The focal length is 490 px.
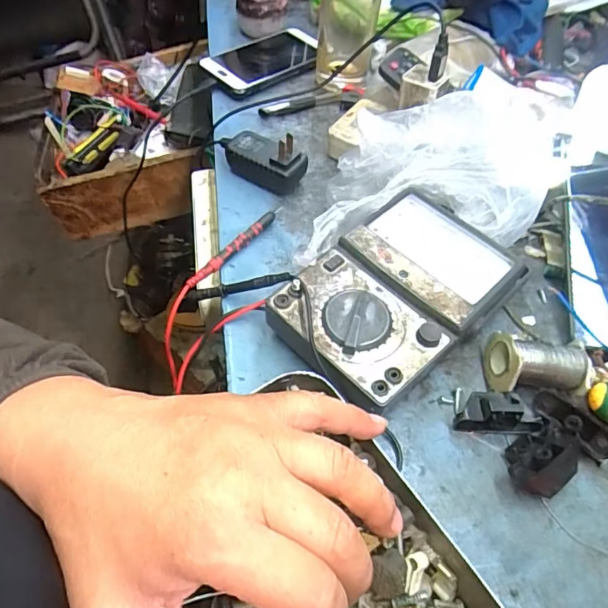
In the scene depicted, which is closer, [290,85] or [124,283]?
[290,85]

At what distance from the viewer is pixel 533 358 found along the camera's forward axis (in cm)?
33.8

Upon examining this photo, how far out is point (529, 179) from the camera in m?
0.410

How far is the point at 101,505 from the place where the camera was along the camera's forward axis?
193 mm

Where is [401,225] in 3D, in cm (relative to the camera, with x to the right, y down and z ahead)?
(7.9, -6.4, 39.6)

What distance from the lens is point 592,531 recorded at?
30.0 cm

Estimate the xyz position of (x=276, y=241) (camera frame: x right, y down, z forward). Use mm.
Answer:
(-24, -55, 428)

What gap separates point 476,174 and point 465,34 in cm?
30.1

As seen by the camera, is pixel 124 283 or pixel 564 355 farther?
pixel 124 283

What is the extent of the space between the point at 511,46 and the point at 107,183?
530mm

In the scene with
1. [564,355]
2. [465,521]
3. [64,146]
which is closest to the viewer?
[465,521]

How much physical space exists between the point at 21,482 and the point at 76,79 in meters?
0.805

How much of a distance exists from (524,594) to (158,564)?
0.214 metres

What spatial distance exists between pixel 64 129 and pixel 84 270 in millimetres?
887

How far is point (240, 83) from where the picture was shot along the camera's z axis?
54.7 centimetres

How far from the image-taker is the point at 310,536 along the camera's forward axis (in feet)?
0.628

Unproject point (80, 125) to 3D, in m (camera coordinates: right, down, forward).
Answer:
(-0.355, -0.283, 0.775)

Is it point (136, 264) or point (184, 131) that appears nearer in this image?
point (184, 131)

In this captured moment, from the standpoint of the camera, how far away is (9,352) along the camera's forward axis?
9.82 inches

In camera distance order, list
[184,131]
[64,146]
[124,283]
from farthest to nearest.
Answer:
1. [124,283]
2. [64,146]
3. [184,131]

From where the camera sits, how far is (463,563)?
9.32 inches

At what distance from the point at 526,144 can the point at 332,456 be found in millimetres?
338

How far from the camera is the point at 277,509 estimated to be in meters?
0.191
